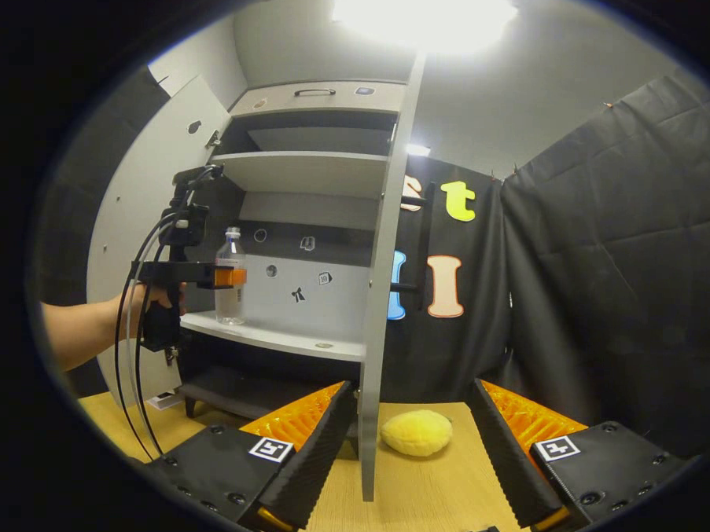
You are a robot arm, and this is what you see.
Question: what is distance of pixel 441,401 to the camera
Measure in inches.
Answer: 35.7 in

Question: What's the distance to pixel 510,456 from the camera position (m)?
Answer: 0.055 m

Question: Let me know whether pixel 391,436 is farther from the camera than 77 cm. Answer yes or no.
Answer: no

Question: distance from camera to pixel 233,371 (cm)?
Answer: 65.6 cm

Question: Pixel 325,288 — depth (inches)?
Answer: 29.0 in

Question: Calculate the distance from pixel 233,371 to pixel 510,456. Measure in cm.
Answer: 80.1 cm

